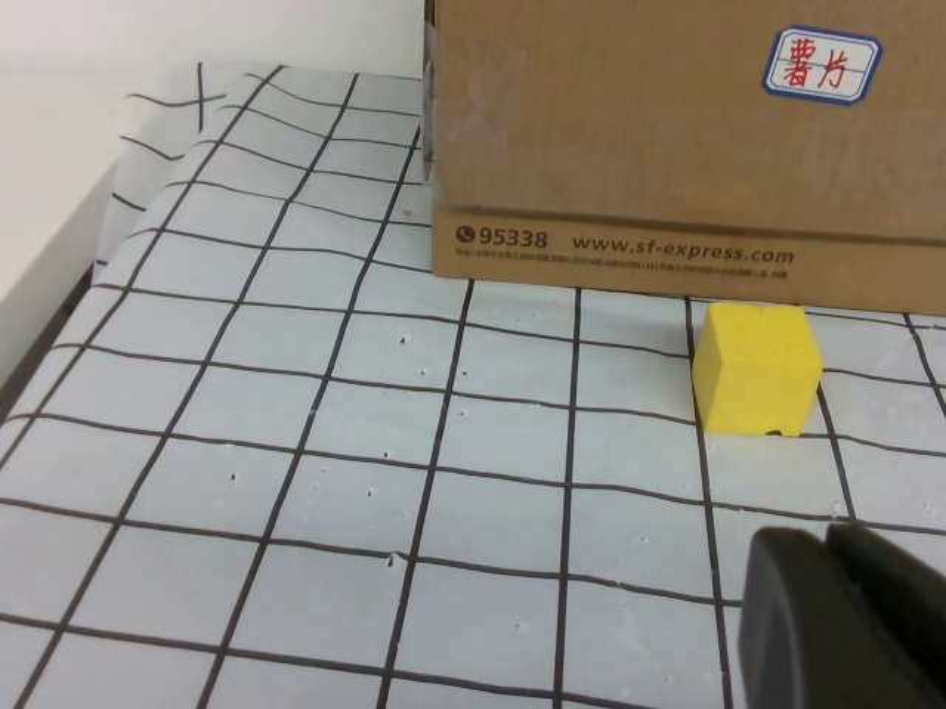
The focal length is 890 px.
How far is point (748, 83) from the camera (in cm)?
32.8
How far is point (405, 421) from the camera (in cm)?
32.8
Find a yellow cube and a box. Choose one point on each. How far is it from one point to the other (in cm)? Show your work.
Yellow cube: pixel (757, 362), depth ≈ 31.1 cm
Box: pixel (741, 148), depth ≈ 34.6 cm
Offset in the image plane ≈ 8.3 cm
Depth offset = 34.6 - 31.1 = 3.5 cm
Straight-line distance = √(offset in the image plane² + depth offset²) = √(8.3² + 3.5²) = 9.0 cm
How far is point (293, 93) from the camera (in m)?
0.535
